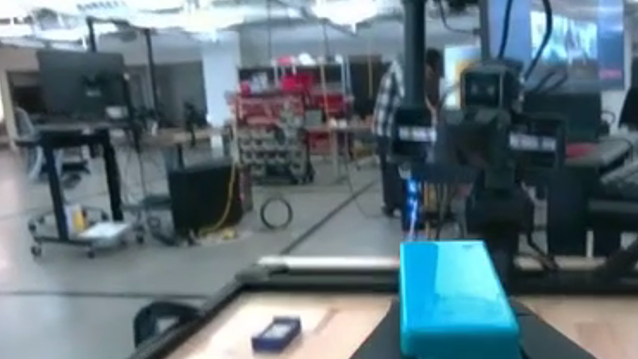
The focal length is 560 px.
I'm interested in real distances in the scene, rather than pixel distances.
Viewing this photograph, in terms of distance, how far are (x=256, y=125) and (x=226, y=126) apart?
26.5cm

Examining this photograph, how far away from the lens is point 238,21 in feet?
17.334

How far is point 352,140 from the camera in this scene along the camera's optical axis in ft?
18.077

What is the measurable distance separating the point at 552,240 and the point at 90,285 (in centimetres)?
321.0

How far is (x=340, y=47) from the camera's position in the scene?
5.250 m

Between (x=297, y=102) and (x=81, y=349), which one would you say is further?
(x=297, y=102)

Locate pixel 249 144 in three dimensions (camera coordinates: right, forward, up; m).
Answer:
(-0.623, 5.382, 0.319)

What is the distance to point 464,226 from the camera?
0.725 meters

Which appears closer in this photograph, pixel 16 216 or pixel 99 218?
pixel 99 218

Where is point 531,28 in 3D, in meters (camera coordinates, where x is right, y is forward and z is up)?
(0.422, 1.080, 0.300)

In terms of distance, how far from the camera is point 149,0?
5319 millimetres

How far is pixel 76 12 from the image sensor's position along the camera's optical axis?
544.0cm

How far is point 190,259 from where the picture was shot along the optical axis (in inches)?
155.81

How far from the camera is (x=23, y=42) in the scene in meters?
5.625

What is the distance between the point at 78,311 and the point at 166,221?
1.501 m

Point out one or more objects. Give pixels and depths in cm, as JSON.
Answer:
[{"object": "teal cube", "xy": [450, 313], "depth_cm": 7.6}]

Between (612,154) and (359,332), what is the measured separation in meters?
0.711
